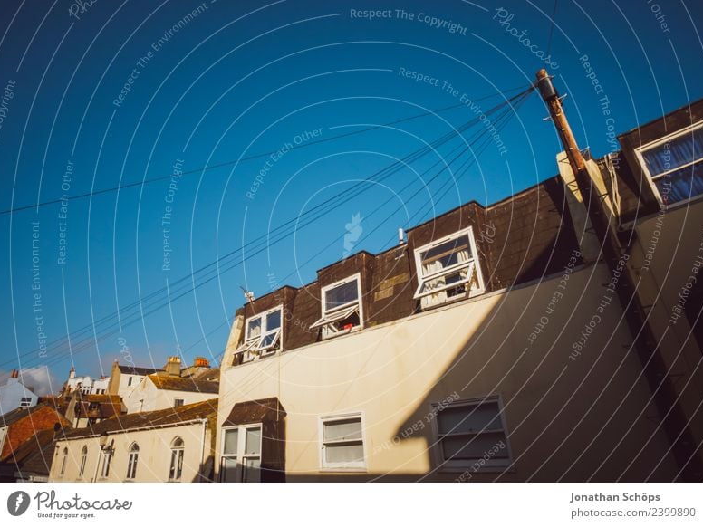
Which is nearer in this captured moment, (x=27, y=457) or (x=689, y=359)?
(x=689, y=359)

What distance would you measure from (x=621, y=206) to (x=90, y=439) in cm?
1978

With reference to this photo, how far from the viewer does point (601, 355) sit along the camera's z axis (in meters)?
4.97

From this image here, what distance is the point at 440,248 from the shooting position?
7805mm

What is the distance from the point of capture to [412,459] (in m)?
6.30

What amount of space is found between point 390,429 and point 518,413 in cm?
243

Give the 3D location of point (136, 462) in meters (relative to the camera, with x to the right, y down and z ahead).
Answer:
(-7.62, 7.05, 12.31)

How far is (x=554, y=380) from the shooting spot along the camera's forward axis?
524cm

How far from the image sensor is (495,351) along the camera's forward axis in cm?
594

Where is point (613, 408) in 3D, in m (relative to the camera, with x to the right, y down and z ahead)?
(3.52, 1.96, 4.67)

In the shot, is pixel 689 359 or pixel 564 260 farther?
pixel 564 260

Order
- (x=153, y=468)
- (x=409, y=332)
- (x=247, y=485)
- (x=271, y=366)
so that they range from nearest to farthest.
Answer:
(x=247, y=485) → (x=409, y=332) → (x=271, y=366) → (x=153, y=468)

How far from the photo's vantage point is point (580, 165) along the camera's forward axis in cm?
559

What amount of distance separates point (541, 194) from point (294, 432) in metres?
7.53

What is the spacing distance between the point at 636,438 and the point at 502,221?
4179 mm

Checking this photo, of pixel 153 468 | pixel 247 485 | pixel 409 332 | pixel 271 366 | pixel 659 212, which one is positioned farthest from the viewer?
pixel 153 468

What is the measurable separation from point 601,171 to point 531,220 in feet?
4.49

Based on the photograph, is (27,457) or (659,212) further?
(27,457)

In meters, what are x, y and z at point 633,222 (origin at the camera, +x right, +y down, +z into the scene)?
(4.35, -0.63, 5.36)

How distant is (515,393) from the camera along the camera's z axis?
5.56 m

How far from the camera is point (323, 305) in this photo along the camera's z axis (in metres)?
9.66

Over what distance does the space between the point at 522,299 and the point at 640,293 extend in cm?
159

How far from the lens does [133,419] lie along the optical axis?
551 inches
